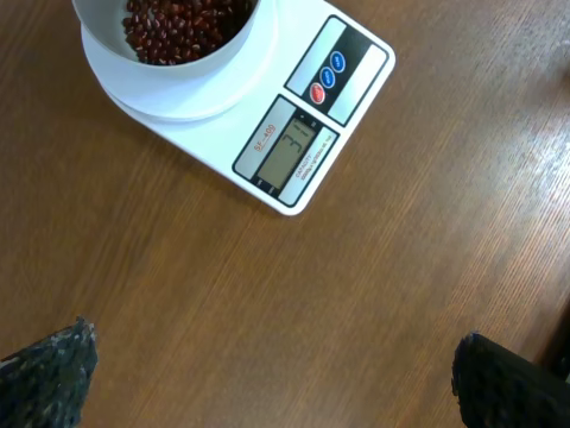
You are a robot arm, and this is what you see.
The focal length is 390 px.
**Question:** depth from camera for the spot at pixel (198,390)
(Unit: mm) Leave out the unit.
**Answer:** 300

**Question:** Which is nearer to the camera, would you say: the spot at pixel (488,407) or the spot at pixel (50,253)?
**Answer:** spot at pixel (488,407)

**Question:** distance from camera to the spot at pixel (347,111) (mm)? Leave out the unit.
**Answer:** 295

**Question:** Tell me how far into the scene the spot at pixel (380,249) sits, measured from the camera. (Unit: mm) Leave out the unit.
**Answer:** 304

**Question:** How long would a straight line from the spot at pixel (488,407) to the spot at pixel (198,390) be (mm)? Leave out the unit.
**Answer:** 261

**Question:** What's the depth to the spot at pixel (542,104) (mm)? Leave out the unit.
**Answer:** 309

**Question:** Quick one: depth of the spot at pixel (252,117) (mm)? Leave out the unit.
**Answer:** 288

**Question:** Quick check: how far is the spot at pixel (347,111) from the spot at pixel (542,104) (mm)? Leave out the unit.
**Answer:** 160

